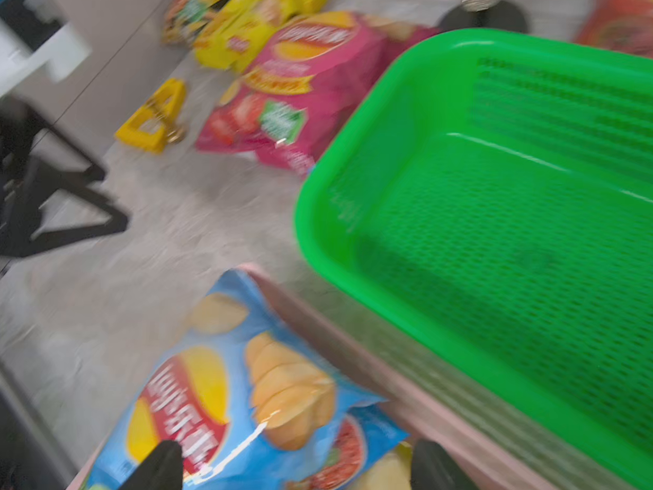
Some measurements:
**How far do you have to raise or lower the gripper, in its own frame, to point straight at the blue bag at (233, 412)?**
Down by 82 mm.

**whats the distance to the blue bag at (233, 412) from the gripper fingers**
124 mm.

